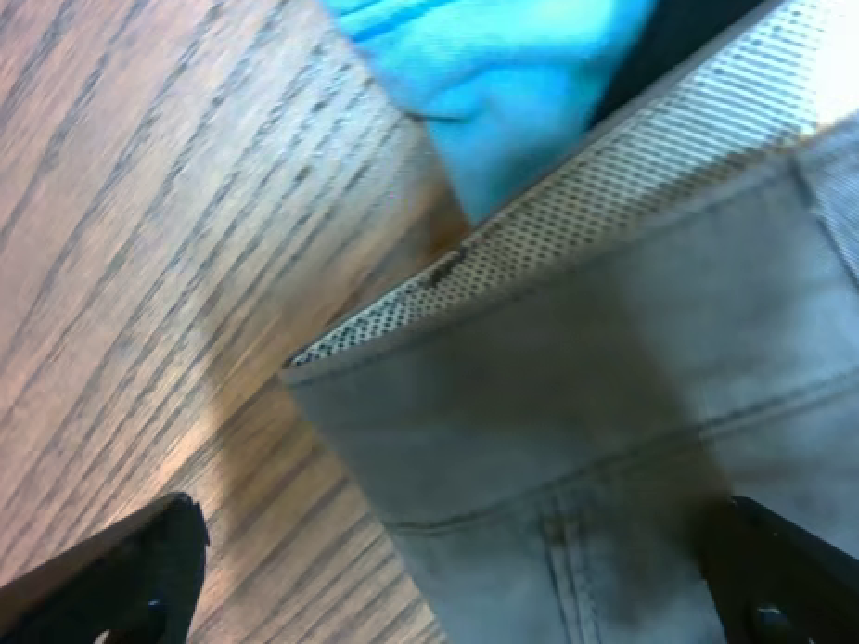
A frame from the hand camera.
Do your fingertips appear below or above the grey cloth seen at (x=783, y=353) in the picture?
below
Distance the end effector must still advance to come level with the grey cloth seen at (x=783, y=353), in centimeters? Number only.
1.6
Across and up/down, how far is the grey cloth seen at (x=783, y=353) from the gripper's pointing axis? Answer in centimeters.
5.5 to the right; 2.3 up
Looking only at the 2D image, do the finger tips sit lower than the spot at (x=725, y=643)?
no
